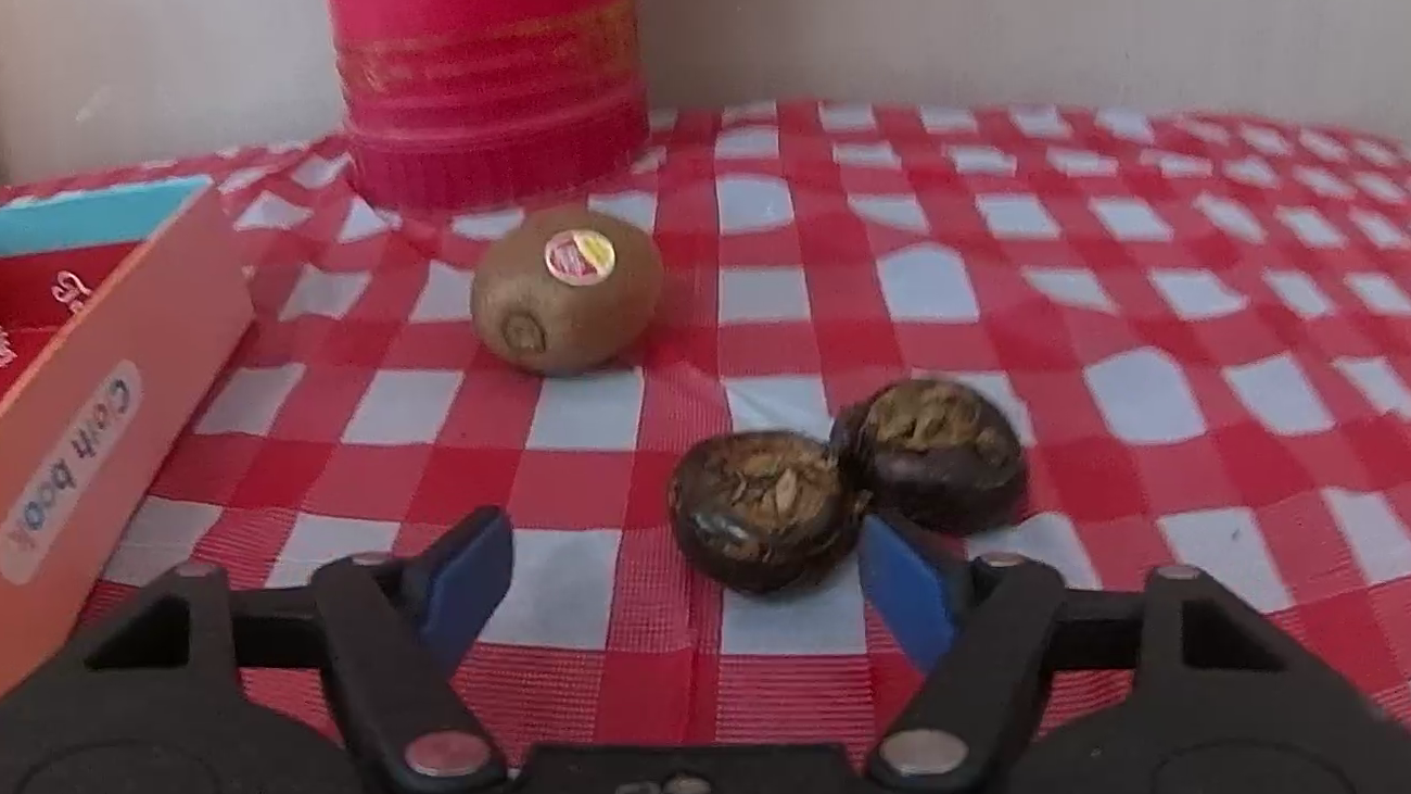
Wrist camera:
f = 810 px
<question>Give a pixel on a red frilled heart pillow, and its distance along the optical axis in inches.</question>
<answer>Red frilled heart pillow not visible</answer>
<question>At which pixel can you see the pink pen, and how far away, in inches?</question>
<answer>Not in the image</answer>
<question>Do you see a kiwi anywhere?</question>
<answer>Yes</answer>
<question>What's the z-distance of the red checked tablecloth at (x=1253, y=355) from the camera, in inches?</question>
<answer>9</answer>
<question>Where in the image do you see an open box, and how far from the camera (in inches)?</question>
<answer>(x=48, y=420), 6 inches</answer>
